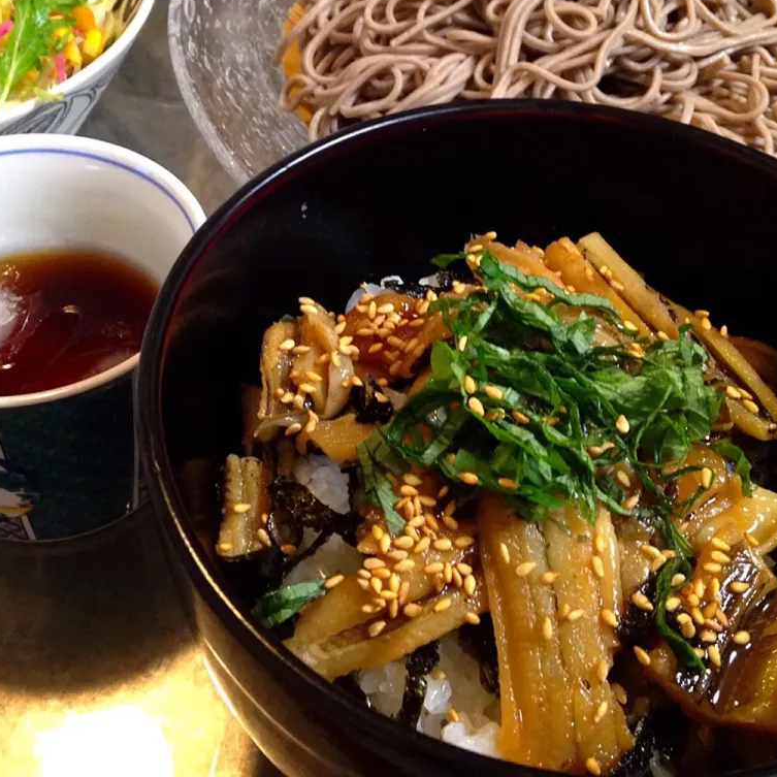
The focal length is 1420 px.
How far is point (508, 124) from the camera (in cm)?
25.9
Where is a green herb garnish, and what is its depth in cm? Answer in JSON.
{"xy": [550, 397], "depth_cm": 22.6}
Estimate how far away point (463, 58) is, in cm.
36.3
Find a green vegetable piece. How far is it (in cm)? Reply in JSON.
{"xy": [33, 34], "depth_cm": 32.7}
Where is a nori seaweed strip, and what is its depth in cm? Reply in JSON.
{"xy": [294, 524], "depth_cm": 23.7}
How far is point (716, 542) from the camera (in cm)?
22.8
